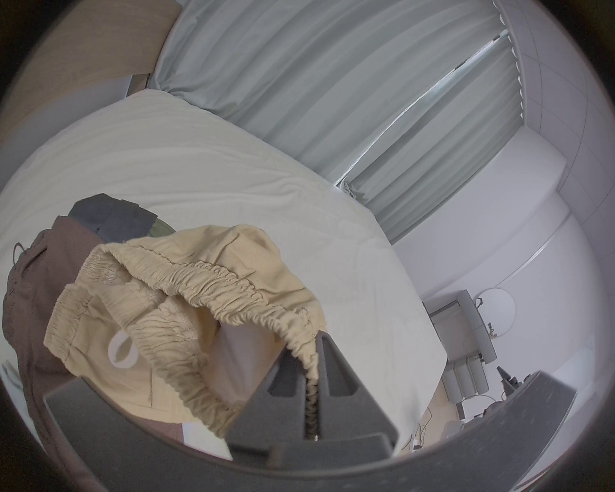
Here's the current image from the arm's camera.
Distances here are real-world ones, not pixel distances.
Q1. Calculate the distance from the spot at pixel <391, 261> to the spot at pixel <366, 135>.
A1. About 35.5 inches.

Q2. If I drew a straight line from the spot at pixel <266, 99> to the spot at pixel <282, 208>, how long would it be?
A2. About 28.8 inches.

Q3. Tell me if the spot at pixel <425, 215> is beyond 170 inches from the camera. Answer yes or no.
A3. No.

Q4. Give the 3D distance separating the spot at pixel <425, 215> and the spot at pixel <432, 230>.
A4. About 8.0 inches.

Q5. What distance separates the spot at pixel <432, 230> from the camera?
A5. About 69.3 inches.

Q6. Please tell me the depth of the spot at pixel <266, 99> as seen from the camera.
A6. About 28.4 inches.

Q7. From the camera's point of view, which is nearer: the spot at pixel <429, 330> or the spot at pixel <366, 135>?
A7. The spot at pixel <429, 330>.

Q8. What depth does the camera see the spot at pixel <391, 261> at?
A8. About 41.5 inches.

